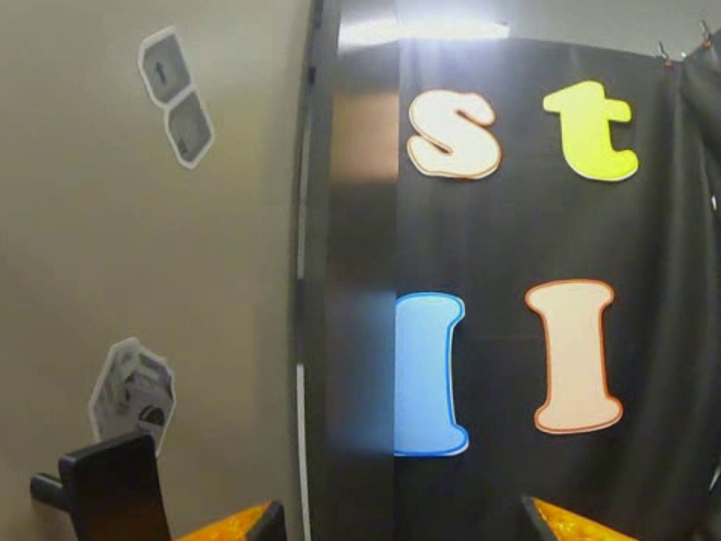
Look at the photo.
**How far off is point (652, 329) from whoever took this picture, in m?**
roughly 0.815 m

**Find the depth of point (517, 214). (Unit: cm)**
roughly 90.2 cm

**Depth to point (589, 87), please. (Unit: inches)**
roughly 37.3 in

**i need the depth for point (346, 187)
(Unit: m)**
roughly 0.329 m

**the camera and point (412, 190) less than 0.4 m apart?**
no

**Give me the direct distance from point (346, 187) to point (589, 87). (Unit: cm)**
roughly 91.5 cm

